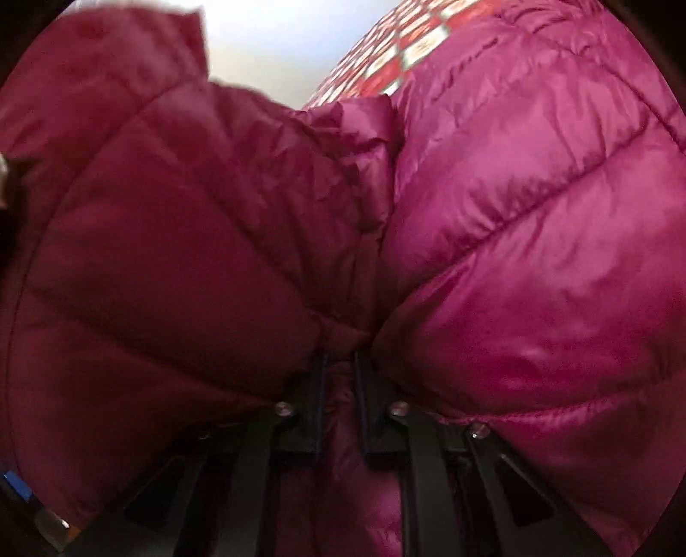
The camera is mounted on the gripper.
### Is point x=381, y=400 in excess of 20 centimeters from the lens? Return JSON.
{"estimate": false}

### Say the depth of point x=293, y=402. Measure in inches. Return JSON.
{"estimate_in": 3.2}

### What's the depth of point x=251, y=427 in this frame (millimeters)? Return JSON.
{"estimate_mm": 67}

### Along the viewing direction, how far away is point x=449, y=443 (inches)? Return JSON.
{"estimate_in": 2.5}

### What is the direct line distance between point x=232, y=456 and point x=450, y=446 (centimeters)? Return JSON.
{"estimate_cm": 6.3}

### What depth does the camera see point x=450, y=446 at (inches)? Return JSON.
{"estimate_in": 2.5}

